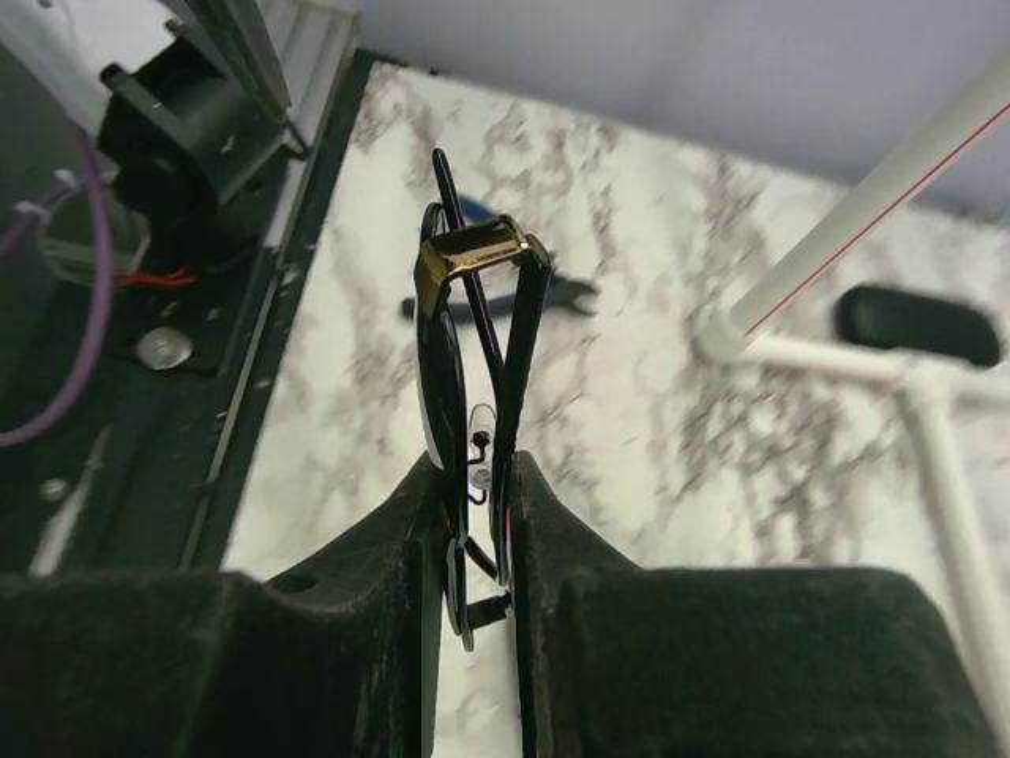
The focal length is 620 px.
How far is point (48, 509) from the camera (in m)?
0.340
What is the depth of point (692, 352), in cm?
49.6
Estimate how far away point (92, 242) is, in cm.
41.8
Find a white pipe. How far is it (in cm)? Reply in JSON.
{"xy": [980, 103], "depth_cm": 27.4}
